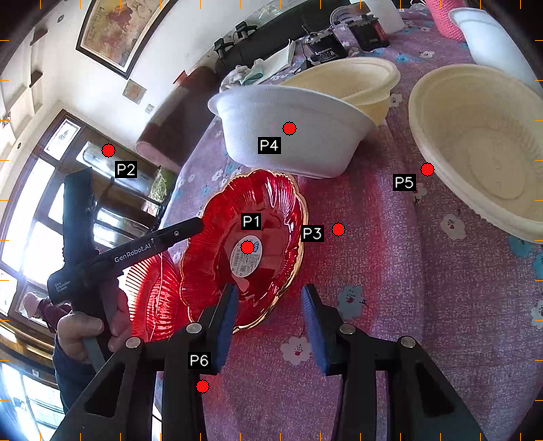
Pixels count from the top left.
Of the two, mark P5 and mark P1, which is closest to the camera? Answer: mark P5
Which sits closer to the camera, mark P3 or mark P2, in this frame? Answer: mark P3
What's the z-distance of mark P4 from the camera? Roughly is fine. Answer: 11 centimeters
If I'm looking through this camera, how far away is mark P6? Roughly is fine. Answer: 17 centimeters
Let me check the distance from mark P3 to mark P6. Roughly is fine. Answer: 20 centimeters
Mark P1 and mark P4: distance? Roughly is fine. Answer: 13 centimeters
